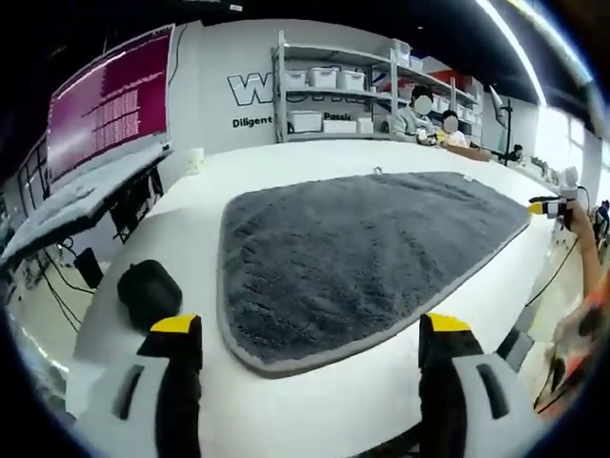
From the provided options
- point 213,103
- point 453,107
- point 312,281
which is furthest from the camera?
point 453,107

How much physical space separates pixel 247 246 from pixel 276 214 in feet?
0.28

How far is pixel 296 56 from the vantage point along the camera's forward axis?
190.5cm

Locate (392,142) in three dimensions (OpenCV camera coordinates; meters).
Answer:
(0.561, -0.580, 1.186)

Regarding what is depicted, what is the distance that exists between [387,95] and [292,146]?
2.08 meters

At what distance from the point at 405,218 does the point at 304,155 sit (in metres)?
0.55

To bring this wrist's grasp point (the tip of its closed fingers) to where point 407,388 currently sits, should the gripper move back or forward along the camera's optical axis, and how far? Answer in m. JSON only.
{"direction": "back", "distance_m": 0.029}

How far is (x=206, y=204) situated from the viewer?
1.186ft

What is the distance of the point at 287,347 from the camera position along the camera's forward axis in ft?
0.42

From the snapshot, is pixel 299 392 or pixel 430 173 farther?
pixel 430 173

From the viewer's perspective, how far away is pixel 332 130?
2320 mm

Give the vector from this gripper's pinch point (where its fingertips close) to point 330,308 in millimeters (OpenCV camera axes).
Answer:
(20, 16, 35)

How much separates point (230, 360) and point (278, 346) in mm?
40

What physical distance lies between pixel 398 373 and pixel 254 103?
113.08 inches

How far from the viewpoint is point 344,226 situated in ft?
0.88

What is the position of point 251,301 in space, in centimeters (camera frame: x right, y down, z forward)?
(-5.1, 6.5, 16.5)

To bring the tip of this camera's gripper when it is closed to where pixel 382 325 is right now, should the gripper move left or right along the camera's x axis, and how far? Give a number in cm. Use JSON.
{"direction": "right", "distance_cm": 6.2}

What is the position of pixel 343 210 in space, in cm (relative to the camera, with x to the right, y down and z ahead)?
(5.4, -2.9, 30.7)

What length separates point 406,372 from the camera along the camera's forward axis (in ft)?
0.35

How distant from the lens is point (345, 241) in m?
0.24

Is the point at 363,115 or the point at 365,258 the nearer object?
the point at 365,258

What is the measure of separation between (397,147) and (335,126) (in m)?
1.56

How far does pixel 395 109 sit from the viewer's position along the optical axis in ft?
7.15

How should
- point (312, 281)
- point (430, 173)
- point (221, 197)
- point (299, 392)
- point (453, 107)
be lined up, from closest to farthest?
point (299, 392) → point (312, 281) → point (221, 197) → point (430, 173) → point (453, 107)

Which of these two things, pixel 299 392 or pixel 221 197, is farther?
pixel 221 197

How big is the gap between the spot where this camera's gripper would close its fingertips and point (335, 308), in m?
0.05

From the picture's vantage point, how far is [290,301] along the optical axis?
16.6 centimetres
